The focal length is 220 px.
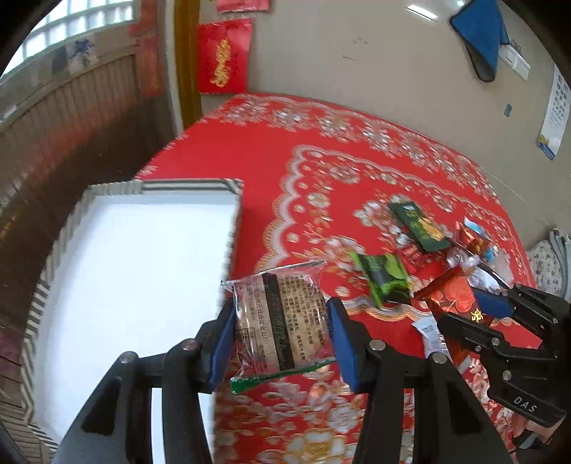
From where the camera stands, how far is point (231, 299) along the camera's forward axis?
111 mm

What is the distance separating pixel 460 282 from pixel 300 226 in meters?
0.17

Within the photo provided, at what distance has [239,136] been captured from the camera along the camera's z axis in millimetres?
353

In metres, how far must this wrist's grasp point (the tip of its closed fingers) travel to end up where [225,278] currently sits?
0.05

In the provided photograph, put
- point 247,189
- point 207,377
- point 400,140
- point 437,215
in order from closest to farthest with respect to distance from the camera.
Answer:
point 207,377, point 247,189, point 437,215, point 400,140

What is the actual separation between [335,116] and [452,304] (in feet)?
1.64

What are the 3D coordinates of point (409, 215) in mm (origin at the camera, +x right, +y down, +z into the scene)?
(172, -41, 259)

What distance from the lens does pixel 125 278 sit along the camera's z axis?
180 mm

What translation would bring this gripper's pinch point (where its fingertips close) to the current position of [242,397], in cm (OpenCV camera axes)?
(-3.1, 8.4, 0.9)

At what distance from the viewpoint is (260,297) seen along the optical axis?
10.7 centimetres

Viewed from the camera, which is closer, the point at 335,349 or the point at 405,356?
the point at 405,356

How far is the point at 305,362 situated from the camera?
9.4cm

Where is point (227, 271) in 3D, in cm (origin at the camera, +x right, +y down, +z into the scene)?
(-4.2, 2.0, 16.4)

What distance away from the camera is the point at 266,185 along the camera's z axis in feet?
0.91

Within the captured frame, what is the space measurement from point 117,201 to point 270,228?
21.3 centimetres

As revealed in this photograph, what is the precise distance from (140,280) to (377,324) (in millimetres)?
234

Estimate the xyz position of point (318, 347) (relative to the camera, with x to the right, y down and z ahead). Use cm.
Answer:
(1.8, 5.0, 9.9)

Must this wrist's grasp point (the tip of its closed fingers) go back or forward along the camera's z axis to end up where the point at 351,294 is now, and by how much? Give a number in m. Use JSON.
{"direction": "forward", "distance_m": 0.070}

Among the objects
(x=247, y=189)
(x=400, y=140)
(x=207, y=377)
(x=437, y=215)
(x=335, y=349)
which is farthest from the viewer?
(x=400, y=140)

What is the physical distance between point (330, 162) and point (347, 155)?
0.162ft

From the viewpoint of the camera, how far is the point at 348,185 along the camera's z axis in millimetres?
298

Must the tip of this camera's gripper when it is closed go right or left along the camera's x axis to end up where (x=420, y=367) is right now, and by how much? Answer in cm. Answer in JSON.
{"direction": "right", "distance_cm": 5.4}

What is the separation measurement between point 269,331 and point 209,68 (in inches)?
28.94

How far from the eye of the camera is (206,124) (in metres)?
0.38

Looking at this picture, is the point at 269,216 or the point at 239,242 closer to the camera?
the point at 239,242

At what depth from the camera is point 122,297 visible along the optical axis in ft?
0.55

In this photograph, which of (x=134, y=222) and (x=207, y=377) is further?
(x=134, y=222)
